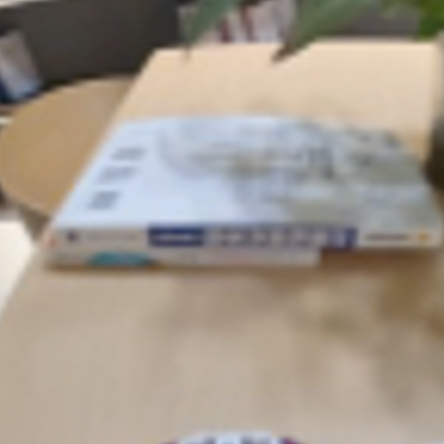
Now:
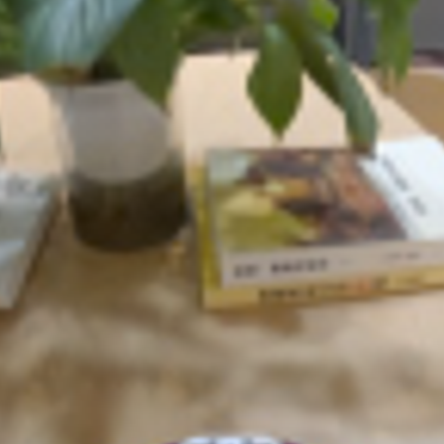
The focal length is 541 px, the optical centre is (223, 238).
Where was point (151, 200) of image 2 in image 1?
out of view
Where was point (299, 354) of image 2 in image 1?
out of view
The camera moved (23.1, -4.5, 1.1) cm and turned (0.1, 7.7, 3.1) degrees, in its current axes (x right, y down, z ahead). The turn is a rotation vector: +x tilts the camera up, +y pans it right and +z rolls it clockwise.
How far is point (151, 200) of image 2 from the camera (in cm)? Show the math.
Same point in image 1: out of view, so can't triangulate
Depth by eye ≈ 38.7 cm
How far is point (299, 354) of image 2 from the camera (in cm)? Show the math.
Same point in image 1: out of view, so can't triangulate
Depth by eye ≈ 30.6 cm
